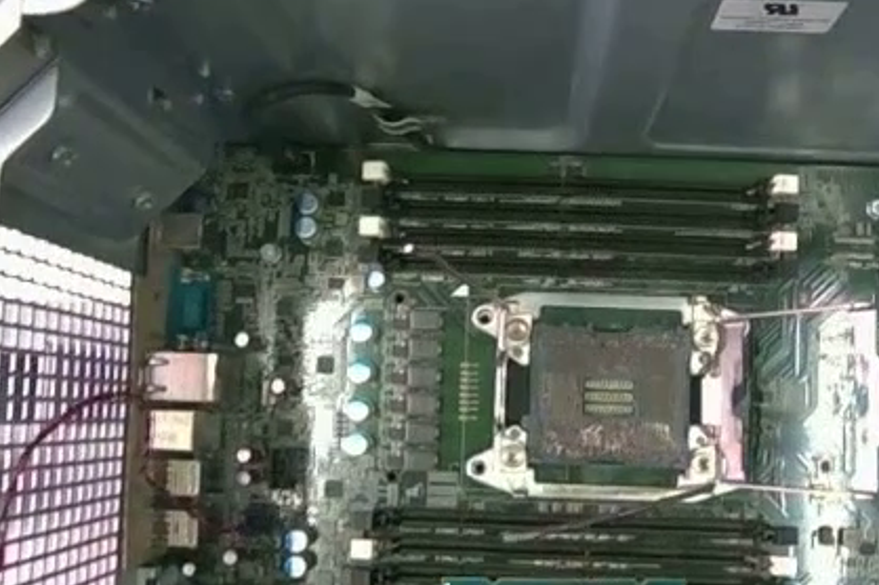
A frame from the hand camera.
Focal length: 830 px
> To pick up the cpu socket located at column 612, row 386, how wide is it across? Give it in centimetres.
Something like 8.7 centimetres.
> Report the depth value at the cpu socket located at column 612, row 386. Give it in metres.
That's 0.309 metres.
